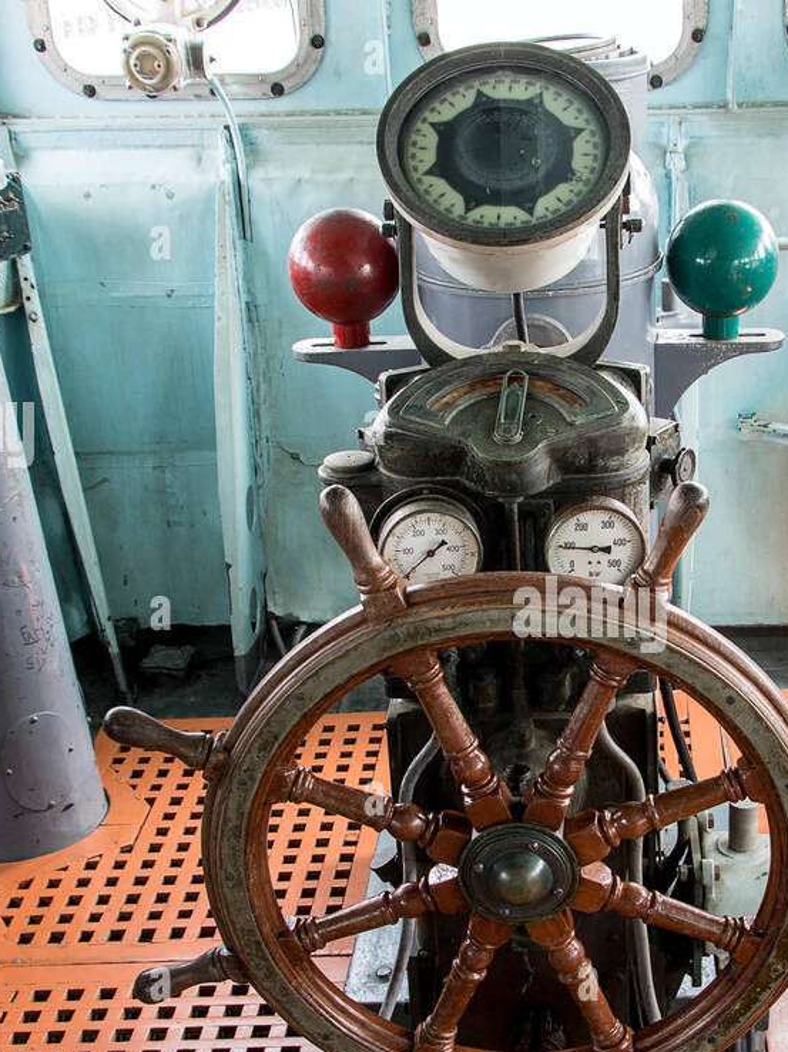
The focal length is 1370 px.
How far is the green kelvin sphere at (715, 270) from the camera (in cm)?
194.3
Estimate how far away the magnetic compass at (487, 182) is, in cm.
152.4
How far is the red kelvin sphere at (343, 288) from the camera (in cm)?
192.7
